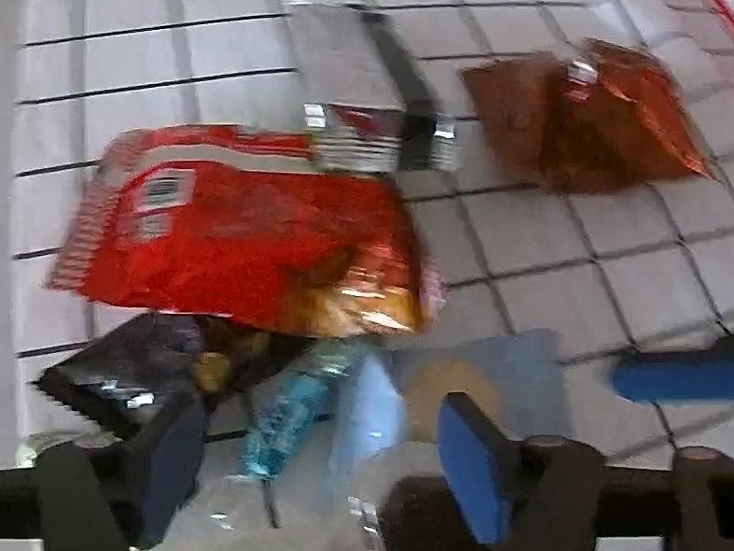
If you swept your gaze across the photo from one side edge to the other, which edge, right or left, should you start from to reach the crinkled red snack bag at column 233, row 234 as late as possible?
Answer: right
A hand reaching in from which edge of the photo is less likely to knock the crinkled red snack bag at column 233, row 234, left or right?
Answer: right
